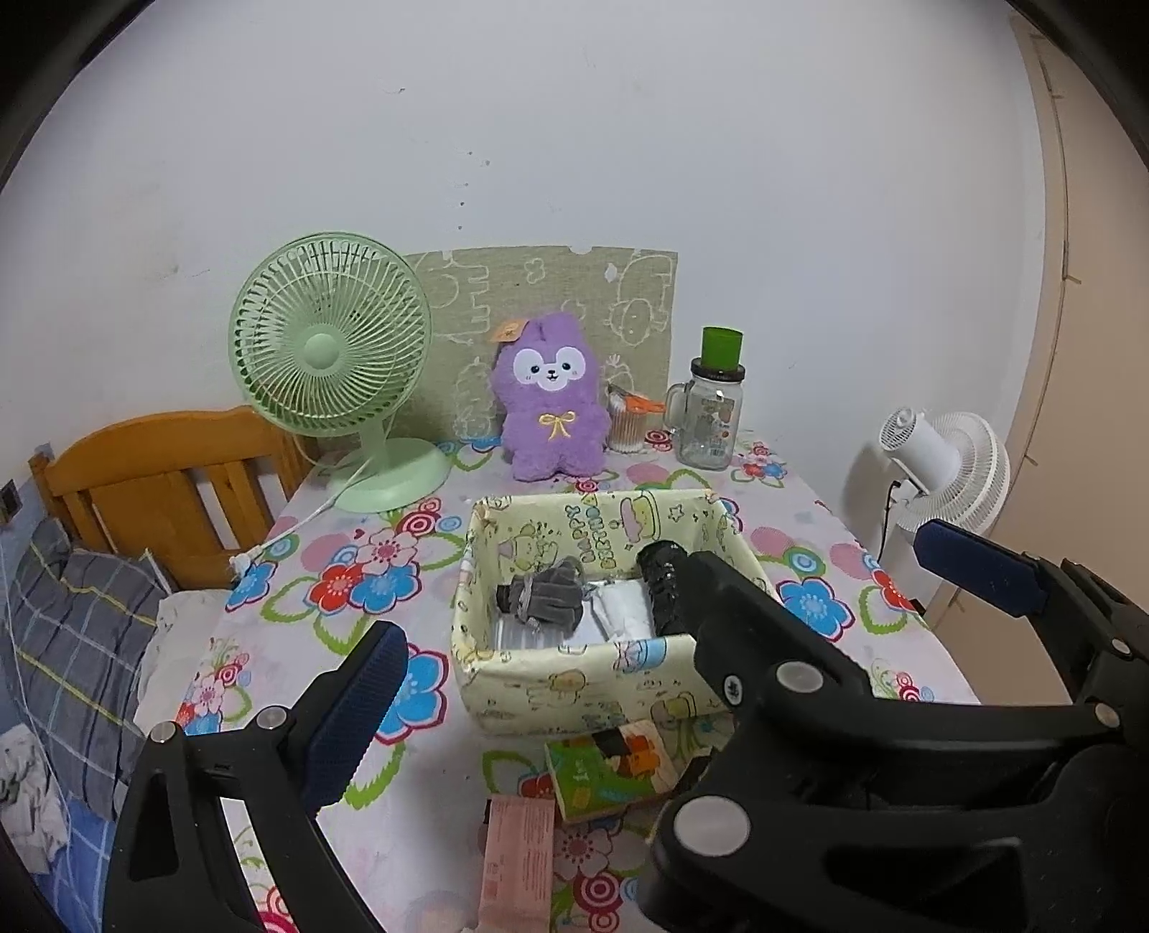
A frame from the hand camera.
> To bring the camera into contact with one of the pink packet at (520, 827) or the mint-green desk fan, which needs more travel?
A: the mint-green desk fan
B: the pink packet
A: the mint-green desk fan
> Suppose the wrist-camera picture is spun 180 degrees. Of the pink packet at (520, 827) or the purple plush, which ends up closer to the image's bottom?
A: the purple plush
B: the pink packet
A: the purple plush
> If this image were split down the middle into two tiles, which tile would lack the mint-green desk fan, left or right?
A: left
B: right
B: right
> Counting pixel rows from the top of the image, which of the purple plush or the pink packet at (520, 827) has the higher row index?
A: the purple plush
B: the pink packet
B: the pink packet
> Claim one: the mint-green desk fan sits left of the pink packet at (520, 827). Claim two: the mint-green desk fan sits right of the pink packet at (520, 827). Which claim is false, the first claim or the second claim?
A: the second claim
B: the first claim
A: the second claim
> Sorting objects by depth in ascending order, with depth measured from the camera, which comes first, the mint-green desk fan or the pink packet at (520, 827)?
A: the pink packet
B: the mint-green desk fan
A: the pink packet
